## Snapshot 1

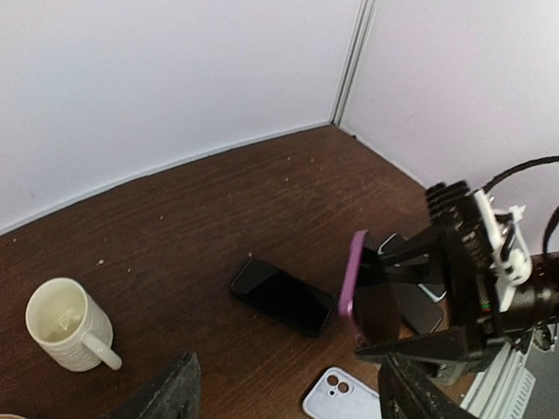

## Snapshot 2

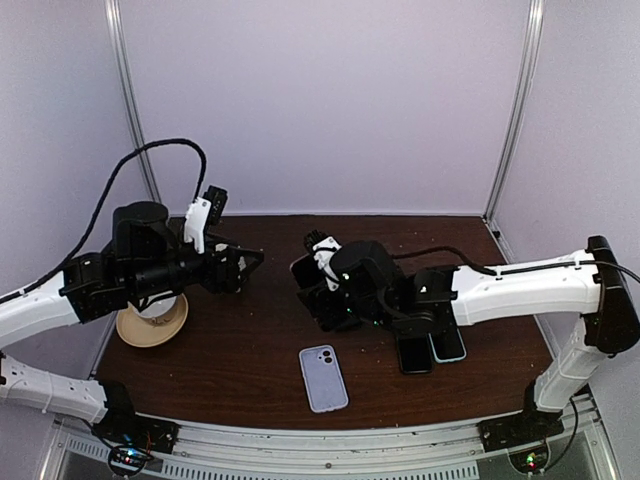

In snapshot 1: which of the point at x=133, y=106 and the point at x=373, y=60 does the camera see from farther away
The point at x=373, y=60

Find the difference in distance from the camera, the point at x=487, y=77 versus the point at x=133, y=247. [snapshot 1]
Around 90 mm

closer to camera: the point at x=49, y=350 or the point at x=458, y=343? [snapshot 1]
The point at x=458, y=343

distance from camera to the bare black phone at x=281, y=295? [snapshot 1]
Around 427 mm

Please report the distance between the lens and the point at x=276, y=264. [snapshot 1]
Around 475 mm

